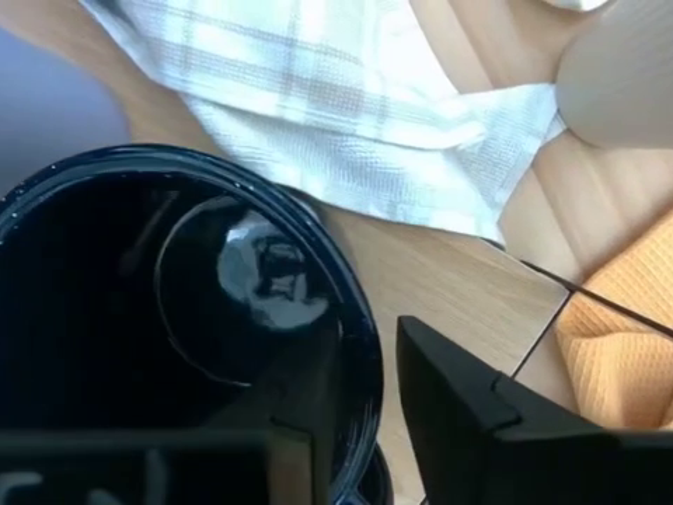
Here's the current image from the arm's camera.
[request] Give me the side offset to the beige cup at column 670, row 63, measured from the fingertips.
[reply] Right: 8.7cm
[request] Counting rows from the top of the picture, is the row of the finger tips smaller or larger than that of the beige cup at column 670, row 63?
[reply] Larger
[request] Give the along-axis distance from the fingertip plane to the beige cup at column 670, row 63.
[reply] 4.6cm
